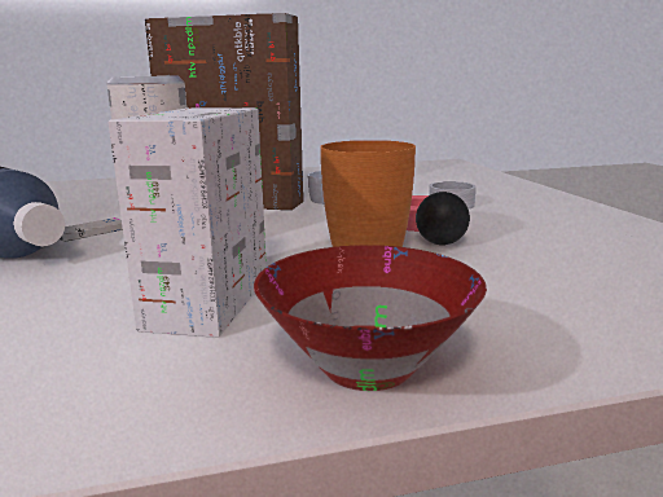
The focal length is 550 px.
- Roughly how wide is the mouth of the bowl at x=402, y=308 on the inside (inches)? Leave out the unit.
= 3.9
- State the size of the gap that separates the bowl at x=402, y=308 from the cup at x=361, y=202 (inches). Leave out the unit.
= 3.3
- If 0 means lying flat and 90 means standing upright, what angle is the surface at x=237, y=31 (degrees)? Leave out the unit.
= 90
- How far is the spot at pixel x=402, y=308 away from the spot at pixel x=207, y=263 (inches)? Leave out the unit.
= 4.0
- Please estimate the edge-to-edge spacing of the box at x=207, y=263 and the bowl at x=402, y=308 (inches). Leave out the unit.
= 1.3
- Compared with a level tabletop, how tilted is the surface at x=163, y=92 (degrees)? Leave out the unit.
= 90
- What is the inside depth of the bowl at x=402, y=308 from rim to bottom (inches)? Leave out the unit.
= 1.7
